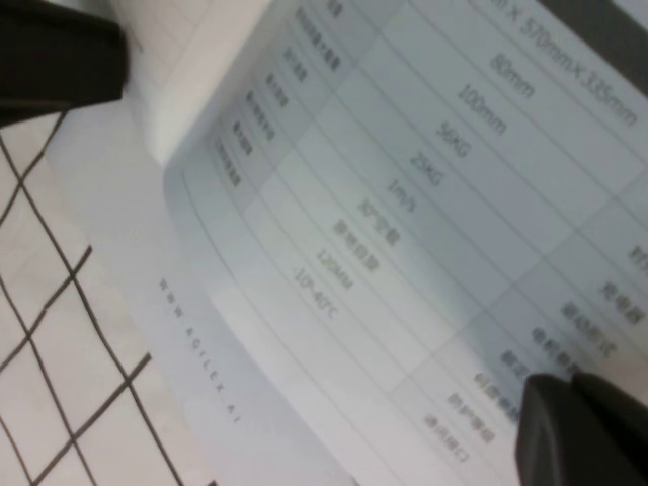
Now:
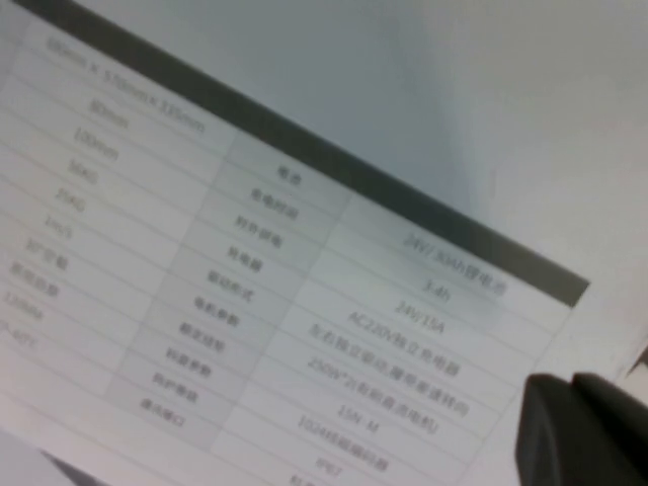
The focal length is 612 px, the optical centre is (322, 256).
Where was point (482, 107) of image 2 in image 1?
out of view
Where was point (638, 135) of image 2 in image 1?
out of view
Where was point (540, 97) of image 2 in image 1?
out of view
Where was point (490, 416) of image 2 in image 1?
out of view
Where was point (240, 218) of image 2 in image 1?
out of view
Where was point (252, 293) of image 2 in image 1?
out of view
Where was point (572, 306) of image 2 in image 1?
out of view
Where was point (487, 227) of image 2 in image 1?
out of view
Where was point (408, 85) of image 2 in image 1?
out of view
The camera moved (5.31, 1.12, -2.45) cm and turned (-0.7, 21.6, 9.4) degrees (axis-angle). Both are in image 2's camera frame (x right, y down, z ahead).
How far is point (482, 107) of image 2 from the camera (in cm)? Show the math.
In image 1: out of view, so can't triangulate
Estimated depth: about 14.4 cm
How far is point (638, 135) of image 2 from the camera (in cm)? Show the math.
In image 1: out of view, so can't triangulate
Estimated depth: about 14.3 cm
